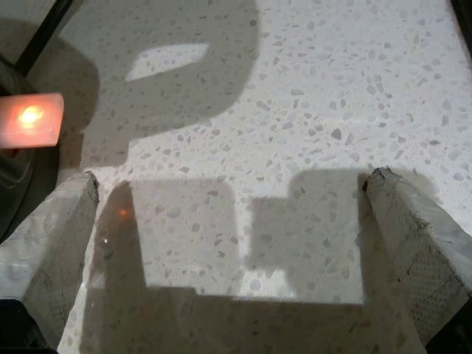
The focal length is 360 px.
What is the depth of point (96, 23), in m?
0.181
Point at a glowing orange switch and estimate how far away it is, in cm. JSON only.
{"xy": [23, 118], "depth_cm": 11.1}
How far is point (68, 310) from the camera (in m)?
0.095
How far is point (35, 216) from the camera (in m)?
0.096
